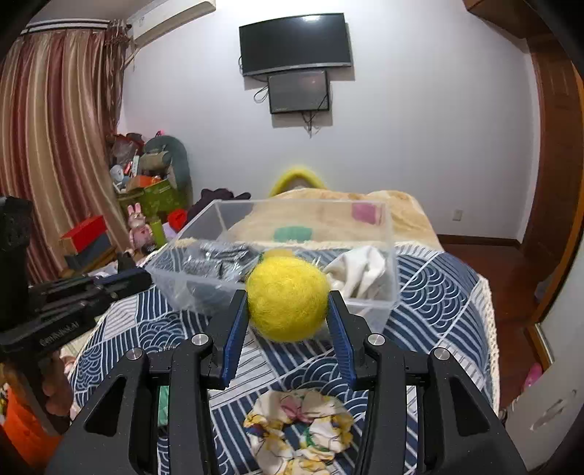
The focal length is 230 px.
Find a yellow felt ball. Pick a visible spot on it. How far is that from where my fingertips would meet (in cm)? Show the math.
Where the fingertips would meet: at (287, 305), depth ≈ 12.9 cm
Yellow felt ball: at (287, 298), depth ≈ 11.0 cm
Ahead = object depth - fingertip depth = 11.0 - 12.9 = -1.9 cm
Right of the fingertips ≈ 0.0 cm
Down from the fingertips ≈ -0.9 cm
Straight-line distance = √(ahead² + right² + down²) = √((-1.9)² + 0.0² + (-0.9)²) = 2.1 cm
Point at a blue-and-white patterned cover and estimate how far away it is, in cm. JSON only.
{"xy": [437, 292], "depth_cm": 20.5}
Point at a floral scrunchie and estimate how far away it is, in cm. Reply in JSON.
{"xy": [303, 427], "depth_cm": 13.9}
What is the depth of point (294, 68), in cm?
114.8
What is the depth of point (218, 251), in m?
0.237
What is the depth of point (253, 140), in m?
1.511
